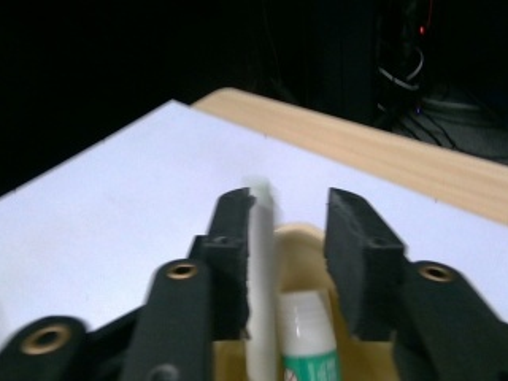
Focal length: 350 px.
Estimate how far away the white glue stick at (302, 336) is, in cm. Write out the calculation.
Real size ≈ 2.2 cm
Opposite edges: (282, 337), (333, 335)
Size in the image = √((333 − 282)² + (337 − 335)²) = 51 px
Depth = focal length × real size ÷ size in the image = 350 × 2.2 ÷ 51 = 15.1 cm
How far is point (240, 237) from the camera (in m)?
0.077
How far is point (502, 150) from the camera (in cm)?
122.2
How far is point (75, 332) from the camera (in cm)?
5.8
